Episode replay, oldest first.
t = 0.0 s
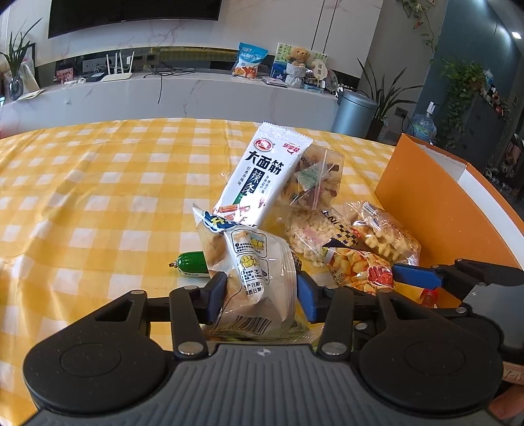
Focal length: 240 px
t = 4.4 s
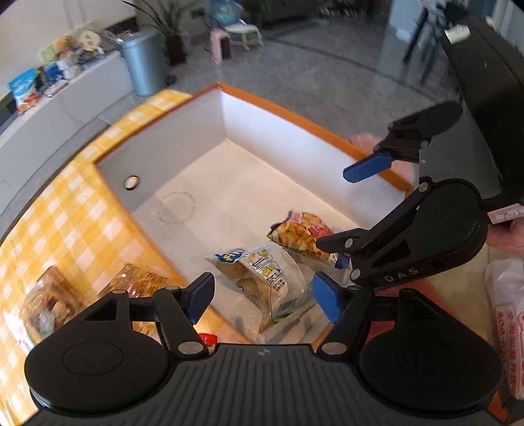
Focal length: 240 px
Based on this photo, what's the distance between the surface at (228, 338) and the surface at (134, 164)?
241 millimetres.

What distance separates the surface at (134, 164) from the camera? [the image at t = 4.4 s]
284 millimetres.

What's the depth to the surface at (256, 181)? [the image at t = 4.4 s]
335 millimetres.

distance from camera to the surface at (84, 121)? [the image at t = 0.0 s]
1178 millimetres.

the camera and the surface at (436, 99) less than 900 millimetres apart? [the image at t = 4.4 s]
No.

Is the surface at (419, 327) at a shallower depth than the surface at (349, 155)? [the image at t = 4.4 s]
Yes.

